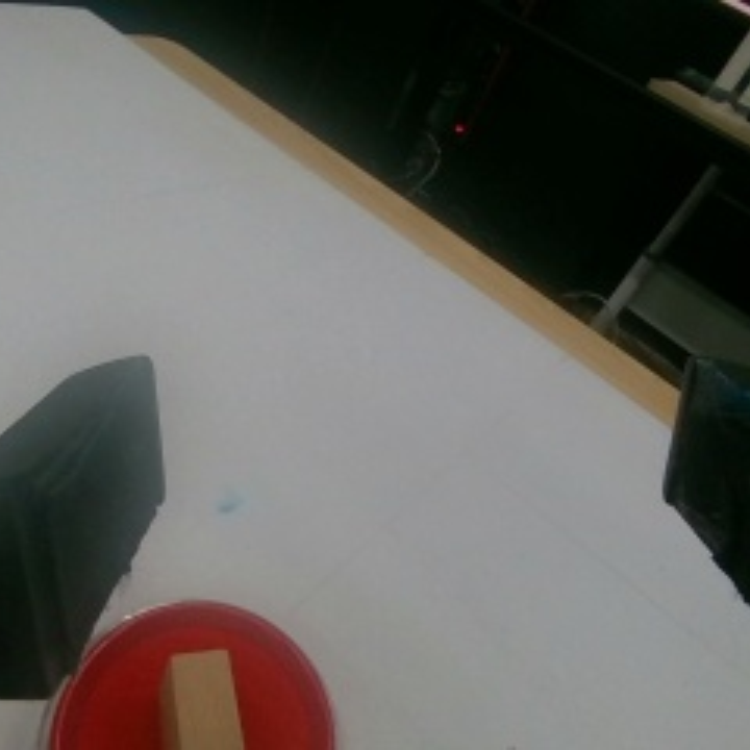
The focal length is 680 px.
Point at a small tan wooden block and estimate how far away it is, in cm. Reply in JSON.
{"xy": [198, 698], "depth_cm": 16.4}
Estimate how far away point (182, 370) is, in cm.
30.2
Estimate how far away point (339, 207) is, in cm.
48.0
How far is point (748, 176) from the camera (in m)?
1.007
